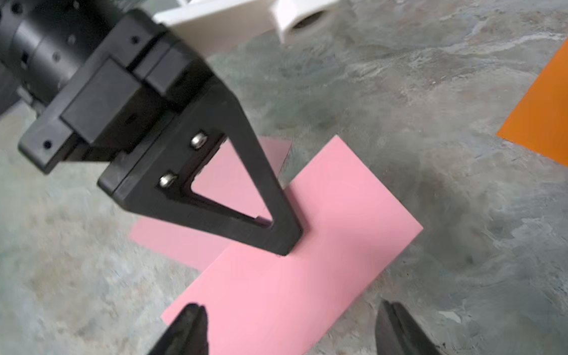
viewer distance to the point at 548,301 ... 18.9 centimetres
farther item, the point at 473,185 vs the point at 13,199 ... The point at 13,199
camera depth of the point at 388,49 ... 31.0 centimetres
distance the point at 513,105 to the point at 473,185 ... 7.0 centimetres
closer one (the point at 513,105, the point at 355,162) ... The point at 355,162
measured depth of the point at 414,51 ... 29.9 centimetres
